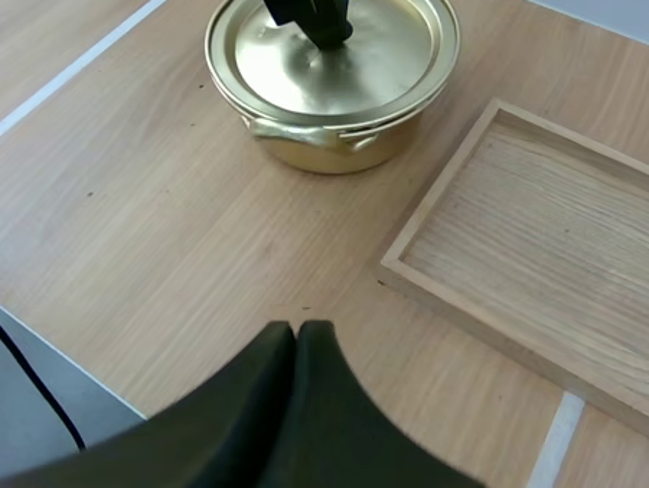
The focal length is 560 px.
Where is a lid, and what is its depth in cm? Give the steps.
Position in the image: (397, 58)
Edges: (215, 82), (453, 13)
Size in the image = √((453 − 215)² + (82 − 13)²) = 248 px
Physical size ≈ 16.7 cm
Depth = focal length × physical size / size in the image = 560 × 16.7 / 248 = 37.7 cm
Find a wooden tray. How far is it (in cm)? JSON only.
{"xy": [593, 266], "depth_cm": 35.1}
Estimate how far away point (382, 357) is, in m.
0.33
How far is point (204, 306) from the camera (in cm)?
34.7
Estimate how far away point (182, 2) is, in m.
0.51
